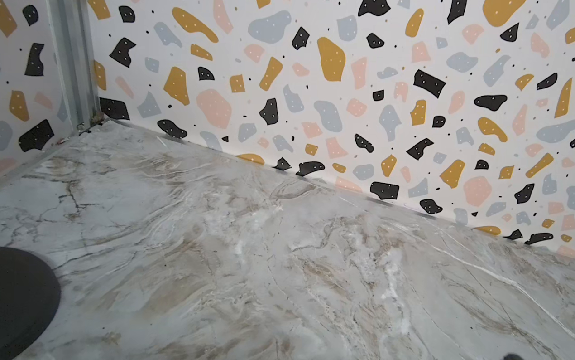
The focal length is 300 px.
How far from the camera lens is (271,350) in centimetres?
28.5

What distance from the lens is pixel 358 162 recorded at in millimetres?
553

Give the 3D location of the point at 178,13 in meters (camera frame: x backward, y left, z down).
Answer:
(-0.483, 0.151, -0.221)

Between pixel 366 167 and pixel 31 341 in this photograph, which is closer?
pixel 31 341

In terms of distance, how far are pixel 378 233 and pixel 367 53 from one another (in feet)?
0.854

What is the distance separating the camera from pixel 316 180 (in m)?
0.579

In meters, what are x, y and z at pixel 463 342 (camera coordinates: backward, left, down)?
(-0.329, -0.212, 0.184)

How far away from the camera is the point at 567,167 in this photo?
0.493 meters

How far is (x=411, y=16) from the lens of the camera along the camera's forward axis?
1.429 ft

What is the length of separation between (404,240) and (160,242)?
346 millimetres

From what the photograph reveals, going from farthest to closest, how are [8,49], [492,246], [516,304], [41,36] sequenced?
[492,246]
[41,36]
[8,49]
[516,304]

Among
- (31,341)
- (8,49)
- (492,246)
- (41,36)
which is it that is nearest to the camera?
(31,341)

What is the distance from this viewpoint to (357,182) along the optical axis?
1.881ft

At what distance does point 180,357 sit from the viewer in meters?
0.267

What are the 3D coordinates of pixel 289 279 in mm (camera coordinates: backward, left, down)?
(-357, -4, 112)

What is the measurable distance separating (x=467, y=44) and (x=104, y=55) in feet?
1.820

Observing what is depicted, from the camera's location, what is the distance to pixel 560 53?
16.62 inches

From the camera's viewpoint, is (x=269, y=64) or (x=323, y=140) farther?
(x=323, y=140)

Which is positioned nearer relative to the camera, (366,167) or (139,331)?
(139,331)

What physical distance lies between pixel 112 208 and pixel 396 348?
36.2 cm

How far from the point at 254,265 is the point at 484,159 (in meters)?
0.441

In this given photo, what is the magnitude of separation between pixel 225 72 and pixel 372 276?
1.211ft

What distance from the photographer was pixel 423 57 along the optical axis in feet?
1.499
